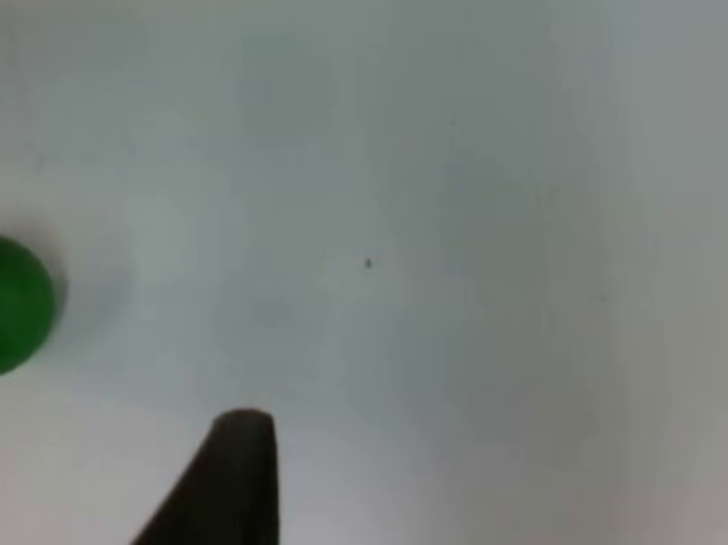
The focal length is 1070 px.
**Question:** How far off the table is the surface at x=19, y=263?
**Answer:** Its height is 27mm.

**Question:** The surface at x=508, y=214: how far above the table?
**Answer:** Its height is 0mm.

